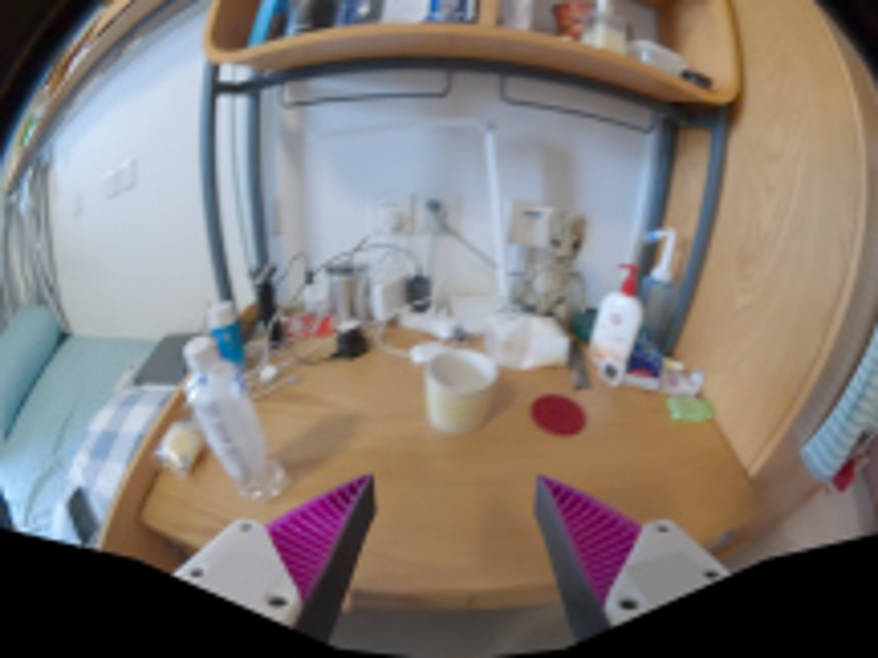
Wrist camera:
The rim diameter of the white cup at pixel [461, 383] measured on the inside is 8.2 cm.
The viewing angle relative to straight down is 59°.
